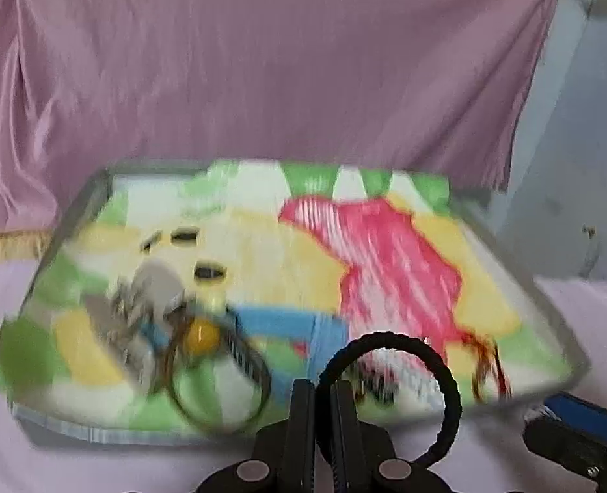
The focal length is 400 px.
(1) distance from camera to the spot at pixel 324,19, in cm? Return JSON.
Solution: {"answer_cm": 81.6}
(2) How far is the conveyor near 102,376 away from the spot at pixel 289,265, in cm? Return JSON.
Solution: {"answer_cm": null}
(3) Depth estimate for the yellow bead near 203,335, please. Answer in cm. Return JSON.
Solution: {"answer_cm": 17.9}
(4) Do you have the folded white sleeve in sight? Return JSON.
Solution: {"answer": false}
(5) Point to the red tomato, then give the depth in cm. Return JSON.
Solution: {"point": null, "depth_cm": null}
